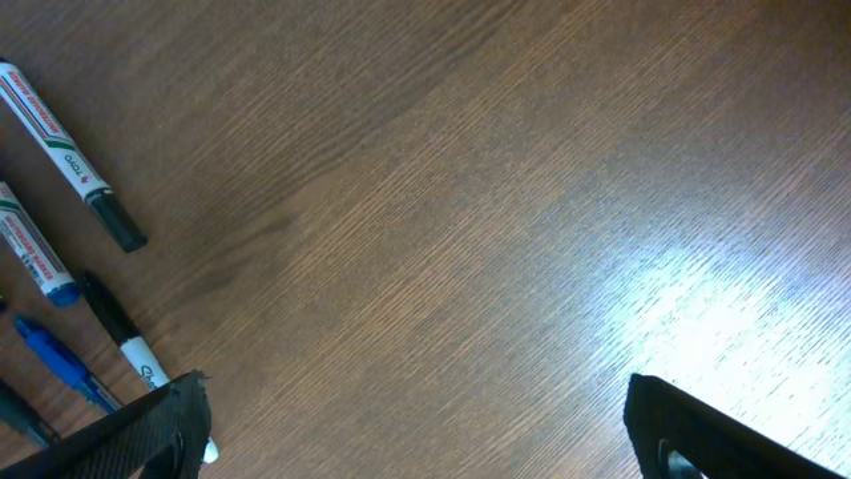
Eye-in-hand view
**fingers to the blue pen seen at (57, 357) how far**
0.269 m

**fingers to the black pen seen at (28, 421) how far**
0.294 m

